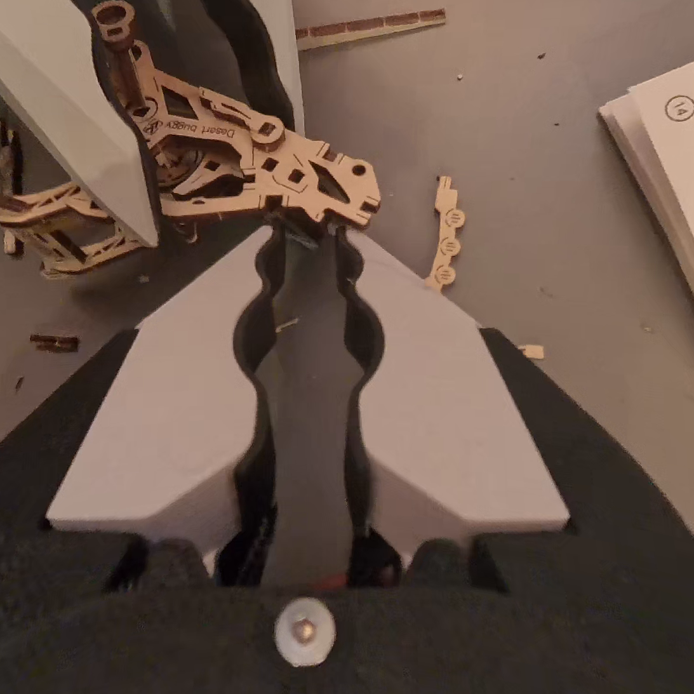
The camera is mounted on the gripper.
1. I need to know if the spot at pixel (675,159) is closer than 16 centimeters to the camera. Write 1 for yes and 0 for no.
1
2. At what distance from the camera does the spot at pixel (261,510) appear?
about 16.0 centimeters
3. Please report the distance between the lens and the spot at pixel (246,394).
about 8.1 centimeters
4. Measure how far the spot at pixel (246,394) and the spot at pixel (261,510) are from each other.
about 8.9 centimeters
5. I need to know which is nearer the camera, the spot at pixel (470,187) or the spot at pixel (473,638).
the spot at pixel (473,638)
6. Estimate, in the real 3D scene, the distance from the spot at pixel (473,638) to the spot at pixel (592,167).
about 13.5 centimeters
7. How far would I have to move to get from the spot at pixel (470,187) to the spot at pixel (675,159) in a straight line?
about 5.1 centimeters
